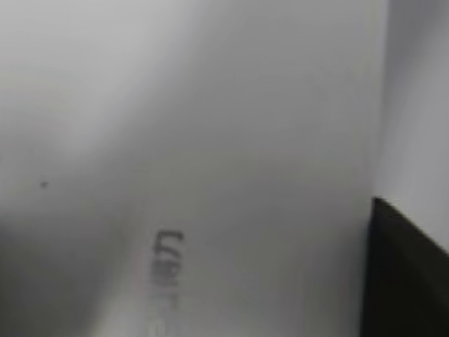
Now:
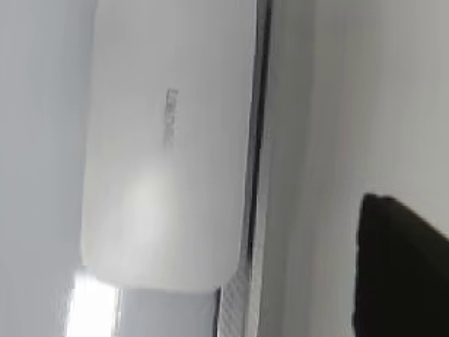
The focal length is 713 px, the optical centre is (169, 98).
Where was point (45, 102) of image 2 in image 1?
out of view
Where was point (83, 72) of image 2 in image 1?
out of view
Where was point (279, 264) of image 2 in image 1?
out of view
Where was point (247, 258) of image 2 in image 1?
out of view
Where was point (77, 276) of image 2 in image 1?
out of view
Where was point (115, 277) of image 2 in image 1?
out of view
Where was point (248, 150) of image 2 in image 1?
out of view
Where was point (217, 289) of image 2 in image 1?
out of view
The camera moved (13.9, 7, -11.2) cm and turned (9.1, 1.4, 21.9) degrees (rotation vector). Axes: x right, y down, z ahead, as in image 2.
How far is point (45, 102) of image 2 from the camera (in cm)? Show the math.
Same point in image 1: out of view, so can't triangulate
Estimated depth ≈ 30.6 cm
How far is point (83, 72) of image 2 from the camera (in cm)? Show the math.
Same point in image 1: out of view, so can't triangulate
Estimated depth ≈ 30.6 cm
